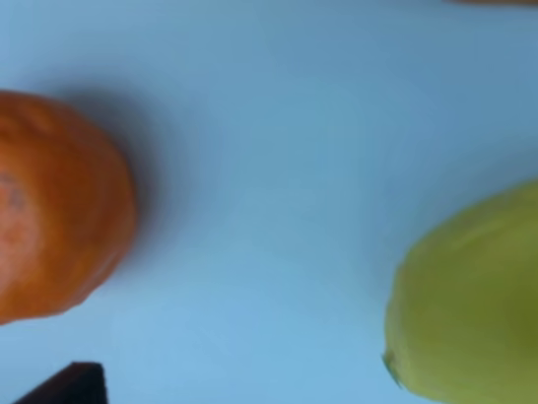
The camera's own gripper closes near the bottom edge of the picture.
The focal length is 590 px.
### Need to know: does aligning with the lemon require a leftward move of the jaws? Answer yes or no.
No

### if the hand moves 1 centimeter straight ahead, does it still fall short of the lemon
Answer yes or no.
Yes

